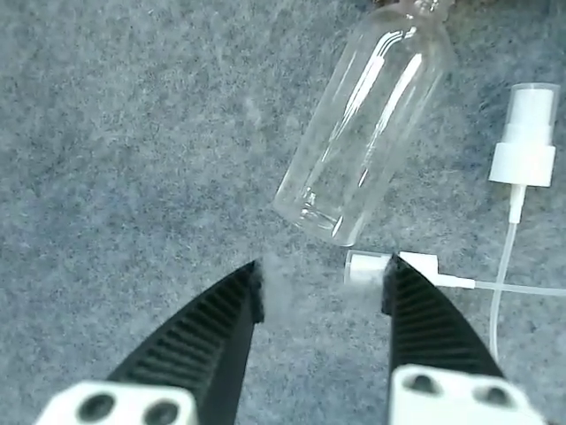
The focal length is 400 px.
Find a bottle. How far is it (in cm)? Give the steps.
Location: (395, 59)
Opposite edges: (325, 89), (410, 131)
Span in the image = sqrt((410 - 325)**2 + (131 - 89)**2) = 95 px
True span ~ 4.4 cm
Depth = focal length * true span / span in the image = 400 * 4.4 / 95 = 18.5 cm
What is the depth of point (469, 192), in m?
0.18
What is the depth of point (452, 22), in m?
0.17
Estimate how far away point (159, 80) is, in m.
0.20
